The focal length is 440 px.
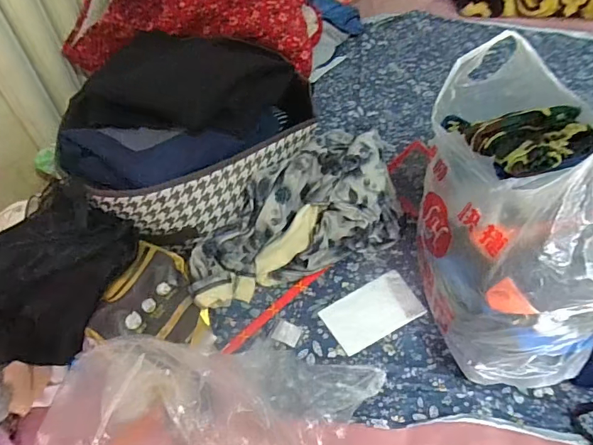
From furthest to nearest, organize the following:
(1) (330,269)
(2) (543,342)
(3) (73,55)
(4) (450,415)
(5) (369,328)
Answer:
(3) (73,55) → (1) (330,269) → (5) (369,328) → (4) (450,415) → (2) (543,342)

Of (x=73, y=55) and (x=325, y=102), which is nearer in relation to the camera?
(x=73, y=55)

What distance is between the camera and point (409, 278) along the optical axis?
72.3 centimetres

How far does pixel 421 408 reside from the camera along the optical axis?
588 mm

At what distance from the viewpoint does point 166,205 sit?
0.621 m

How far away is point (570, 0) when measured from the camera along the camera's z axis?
117.8 centimetres

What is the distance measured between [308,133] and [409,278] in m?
0.292

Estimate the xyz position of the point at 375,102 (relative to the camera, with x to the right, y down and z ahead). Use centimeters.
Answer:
(18.4, -28.2, 102.5)

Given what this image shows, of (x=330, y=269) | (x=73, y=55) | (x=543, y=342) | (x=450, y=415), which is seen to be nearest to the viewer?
(x=543, y=342)

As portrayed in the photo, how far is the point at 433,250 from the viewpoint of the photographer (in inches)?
24.21

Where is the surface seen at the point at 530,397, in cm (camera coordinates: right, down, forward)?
(31.7, 23.7, 59.3)

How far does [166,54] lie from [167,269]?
0.343 metres

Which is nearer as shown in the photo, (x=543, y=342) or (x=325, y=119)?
(x=543, y=342)

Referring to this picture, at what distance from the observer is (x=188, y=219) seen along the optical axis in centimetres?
64.4

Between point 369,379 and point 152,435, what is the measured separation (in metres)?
0.282

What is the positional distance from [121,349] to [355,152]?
43.0 cm

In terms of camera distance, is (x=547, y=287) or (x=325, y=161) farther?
(x=325, y=161)

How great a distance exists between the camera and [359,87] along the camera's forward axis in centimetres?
105.8

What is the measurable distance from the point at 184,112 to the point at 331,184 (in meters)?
0.255

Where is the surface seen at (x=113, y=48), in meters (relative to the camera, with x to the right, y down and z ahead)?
(-0.357, -0.340, 0.855)

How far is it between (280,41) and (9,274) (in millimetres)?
646

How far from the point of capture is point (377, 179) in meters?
0.717

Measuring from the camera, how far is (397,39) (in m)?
1.180
